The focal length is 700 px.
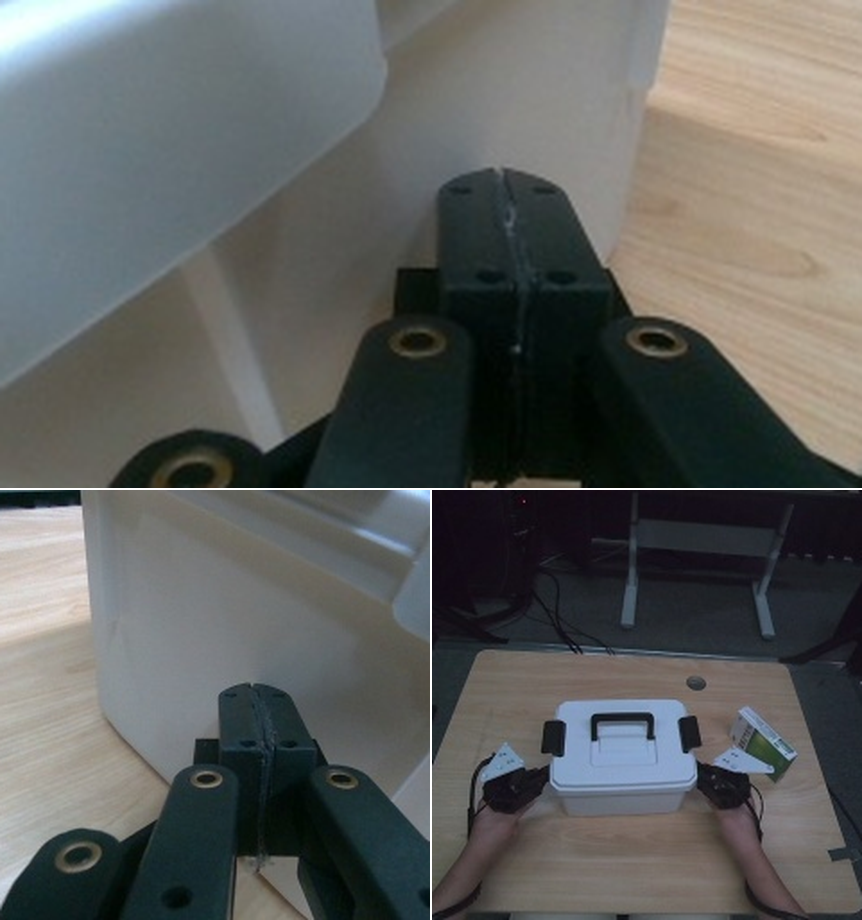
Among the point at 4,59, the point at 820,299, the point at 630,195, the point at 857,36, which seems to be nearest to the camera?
the point at 4,59

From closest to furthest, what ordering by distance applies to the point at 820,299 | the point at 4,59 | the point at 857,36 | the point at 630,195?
the point at 4,59 < the point at 820,299 < the point at 630,195 < the point at 857,36

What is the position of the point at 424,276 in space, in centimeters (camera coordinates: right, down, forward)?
(-0.1, 0.4, 9.7)

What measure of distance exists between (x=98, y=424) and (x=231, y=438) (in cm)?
1.8

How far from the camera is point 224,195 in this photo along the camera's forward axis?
61mm

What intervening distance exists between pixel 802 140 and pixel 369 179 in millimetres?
200

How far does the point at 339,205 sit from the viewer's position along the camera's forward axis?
0.088m

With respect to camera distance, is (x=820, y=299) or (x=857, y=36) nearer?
(x=820, y=299)

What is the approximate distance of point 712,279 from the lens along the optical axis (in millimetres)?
194

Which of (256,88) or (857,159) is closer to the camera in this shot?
(256,88)

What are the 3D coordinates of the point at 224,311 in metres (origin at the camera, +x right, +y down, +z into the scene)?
(-0.023, 0.008, 0.079)

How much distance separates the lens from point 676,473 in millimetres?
58

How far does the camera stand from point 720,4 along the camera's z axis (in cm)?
30.9

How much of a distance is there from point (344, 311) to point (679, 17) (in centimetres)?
26.3

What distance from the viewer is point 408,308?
93 millimetres

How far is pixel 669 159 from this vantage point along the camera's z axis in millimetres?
233

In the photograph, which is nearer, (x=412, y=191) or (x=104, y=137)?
(x=104, y=137)

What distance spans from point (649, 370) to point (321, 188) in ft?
0.137

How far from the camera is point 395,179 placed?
3.71 inches

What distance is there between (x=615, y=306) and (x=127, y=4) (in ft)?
0.206

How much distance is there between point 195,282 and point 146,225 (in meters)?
0.019

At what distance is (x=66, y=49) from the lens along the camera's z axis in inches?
1.82

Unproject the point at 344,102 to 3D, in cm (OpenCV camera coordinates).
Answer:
(-0.9, -1.4, 6.8)
